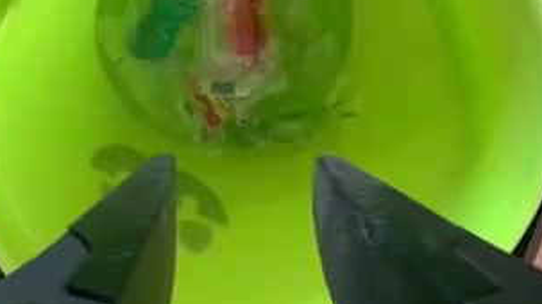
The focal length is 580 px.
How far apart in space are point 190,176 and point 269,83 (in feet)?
0.162

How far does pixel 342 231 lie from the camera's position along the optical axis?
9.3cm

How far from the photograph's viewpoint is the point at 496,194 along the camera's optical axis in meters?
0.170

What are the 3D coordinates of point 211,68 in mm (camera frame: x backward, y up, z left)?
(-226, 33, 24)

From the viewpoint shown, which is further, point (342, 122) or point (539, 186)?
point (342, 122)

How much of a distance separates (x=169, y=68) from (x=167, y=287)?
6.01 inches

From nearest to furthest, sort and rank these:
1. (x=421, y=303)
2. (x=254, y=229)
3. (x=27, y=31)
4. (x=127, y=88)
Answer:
(x=421, y=303), (x=27, y=31), (x=254, y=229), (x=127, y=88)

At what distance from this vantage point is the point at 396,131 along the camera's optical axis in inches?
8.52

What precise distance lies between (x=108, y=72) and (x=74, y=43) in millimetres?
28

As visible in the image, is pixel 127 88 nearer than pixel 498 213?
No

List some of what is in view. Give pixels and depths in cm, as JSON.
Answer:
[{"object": "green cup", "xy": [476, 93], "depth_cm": 17.5}]

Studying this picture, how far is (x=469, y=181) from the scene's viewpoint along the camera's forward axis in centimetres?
17.8

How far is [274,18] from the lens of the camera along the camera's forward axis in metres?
0.230

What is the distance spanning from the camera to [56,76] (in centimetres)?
18.8

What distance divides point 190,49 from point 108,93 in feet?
0.130

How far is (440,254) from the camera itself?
0.073m

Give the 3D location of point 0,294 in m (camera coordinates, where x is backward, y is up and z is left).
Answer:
(-0.059, -0.015, 0.028)

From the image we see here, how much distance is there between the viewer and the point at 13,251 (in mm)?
145
